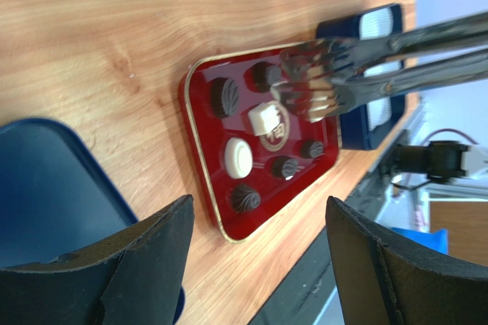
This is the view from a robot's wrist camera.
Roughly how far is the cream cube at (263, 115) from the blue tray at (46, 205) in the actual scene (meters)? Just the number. 0.193
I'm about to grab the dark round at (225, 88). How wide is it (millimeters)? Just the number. 25
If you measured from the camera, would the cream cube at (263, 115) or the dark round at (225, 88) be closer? dark round
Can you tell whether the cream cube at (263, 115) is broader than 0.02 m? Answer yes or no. yes
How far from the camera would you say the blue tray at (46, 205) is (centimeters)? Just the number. 17.5
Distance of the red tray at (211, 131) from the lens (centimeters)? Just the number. 26.6
